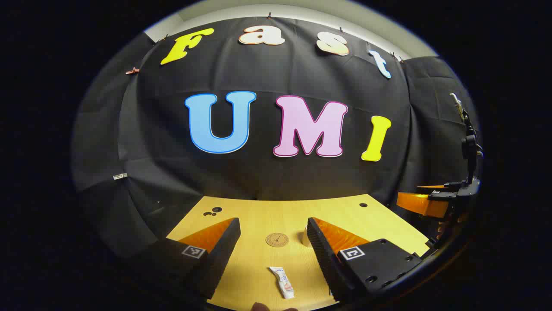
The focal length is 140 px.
Q: please estimate depth for point column 215, row 207
Report lengths in inches. Roughly is fine. Leave out the unit.
A: 25
Q: Quick one: depth of point column 322, row 135? Report lengths in inches. Roughly is fine. Leave out the unit.
A: 25
Q: How far is it from point column 262, row 149 over to point column 215, row 207? Report lengths in inches. Roughly is fine. Leave out the unit.
A: 17
Q: Report the depth value at point column 251, row 140. Report lengths in inches. Roughly is fine. Leave out the unit.
A: 24
Q: Guess how far point column 213, row 67 is from the lens. Report lengths in inches. Roughly is fine. Leave out the unit.
A: 19
Q: how far away is point column 302, row 120 from the camera in this shot
Report lengths in inches. Roughly is fine. Leave out the unit.
A: 23
